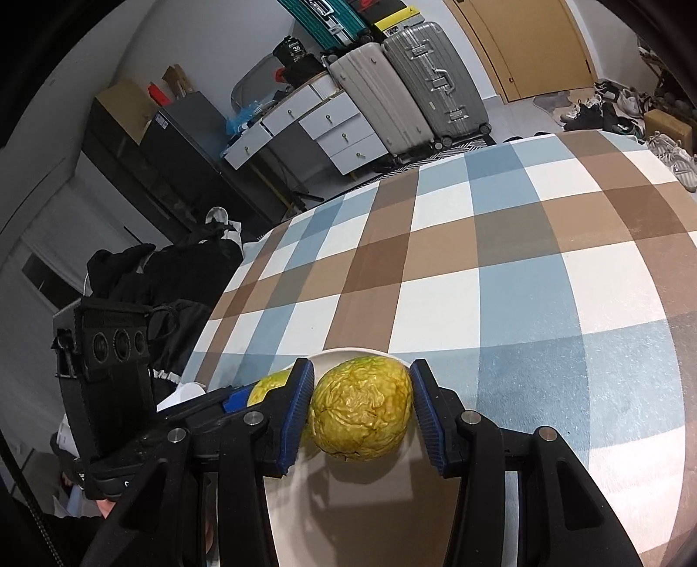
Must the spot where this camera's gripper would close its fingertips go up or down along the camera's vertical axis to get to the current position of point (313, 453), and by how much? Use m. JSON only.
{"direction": "down", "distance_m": 0.072}

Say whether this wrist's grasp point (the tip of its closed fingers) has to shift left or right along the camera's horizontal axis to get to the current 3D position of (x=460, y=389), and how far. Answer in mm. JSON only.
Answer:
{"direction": "right", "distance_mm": 59}

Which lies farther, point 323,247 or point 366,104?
point 366,104

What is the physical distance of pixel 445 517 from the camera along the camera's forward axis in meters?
0.10

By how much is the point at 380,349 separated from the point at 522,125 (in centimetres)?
171.9

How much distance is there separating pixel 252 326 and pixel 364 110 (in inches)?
58.55

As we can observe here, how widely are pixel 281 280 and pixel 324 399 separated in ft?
0.97

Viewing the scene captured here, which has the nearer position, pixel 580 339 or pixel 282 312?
pixel 580 339

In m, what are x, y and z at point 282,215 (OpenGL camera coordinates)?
(-0.670, 0.732, -2.129)

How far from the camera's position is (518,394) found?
0.12 m

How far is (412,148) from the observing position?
145.2 centimetres

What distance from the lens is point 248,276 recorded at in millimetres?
464

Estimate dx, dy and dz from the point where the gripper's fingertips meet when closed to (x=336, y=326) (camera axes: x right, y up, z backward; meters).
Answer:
(-0.023, 0.014, -0.116)

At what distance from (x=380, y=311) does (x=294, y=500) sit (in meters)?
0.17

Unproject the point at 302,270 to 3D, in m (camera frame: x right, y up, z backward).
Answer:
(-0.076, 0.041, -0.347)

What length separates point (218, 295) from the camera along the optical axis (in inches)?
27.73

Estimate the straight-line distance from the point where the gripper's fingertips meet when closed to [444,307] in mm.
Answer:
91

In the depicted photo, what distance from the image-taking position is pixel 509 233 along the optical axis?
0.629 feet

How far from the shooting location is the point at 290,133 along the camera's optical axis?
5.824 feet

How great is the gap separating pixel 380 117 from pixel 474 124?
560 millimetres

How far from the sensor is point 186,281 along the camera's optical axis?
671 millimetres

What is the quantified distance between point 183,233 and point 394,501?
3.05 meters

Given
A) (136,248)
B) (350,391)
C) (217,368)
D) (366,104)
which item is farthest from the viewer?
(366,104)

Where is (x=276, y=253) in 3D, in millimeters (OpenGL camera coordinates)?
(-146, 84, -447)

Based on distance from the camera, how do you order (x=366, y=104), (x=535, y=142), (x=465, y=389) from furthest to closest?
(x=366, y=104), (x=535, y=142), (x=465, y=389)

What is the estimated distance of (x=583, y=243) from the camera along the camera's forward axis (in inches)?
5.66

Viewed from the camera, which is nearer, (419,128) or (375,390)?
(375,390)
